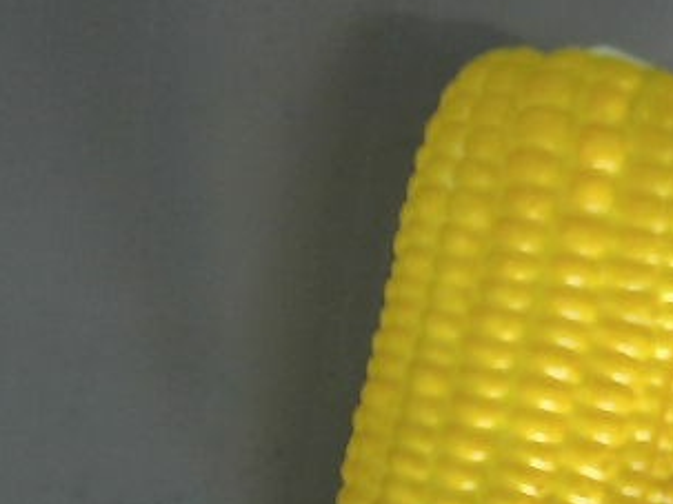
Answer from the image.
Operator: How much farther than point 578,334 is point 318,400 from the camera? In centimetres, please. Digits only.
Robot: 4.3
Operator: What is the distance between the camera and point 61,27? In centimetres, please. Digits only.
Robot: 17.2
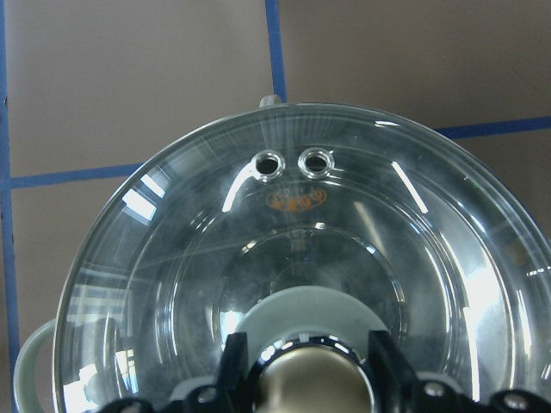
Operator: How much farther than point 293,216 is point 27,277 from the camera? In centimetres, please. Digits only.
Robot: 11.7
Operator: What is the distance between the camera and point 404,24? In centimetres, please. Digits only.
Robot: 32.9
